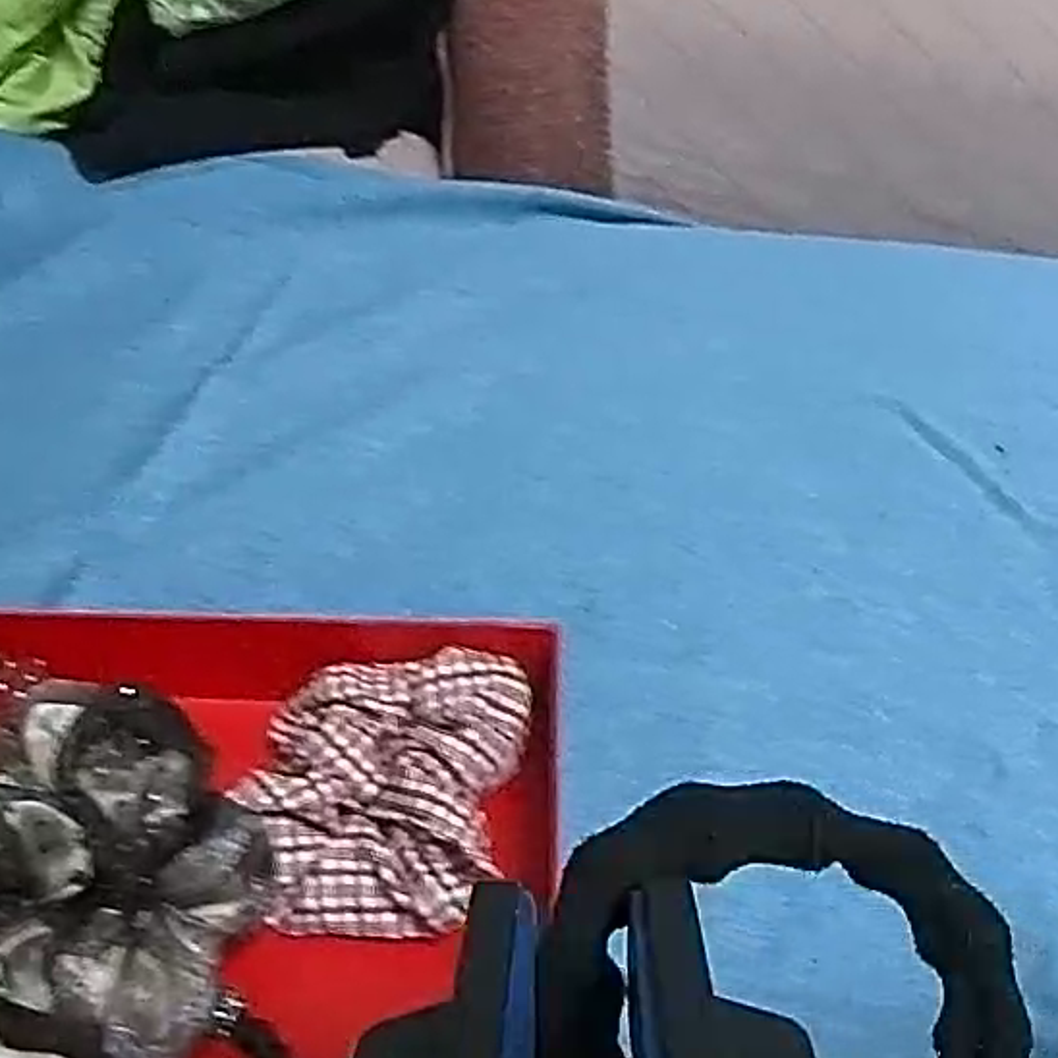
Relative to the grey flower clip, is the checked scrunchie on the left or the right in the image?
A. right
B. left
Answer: A
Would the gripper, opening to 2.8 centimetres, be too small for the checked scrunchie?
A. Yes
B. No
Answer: A
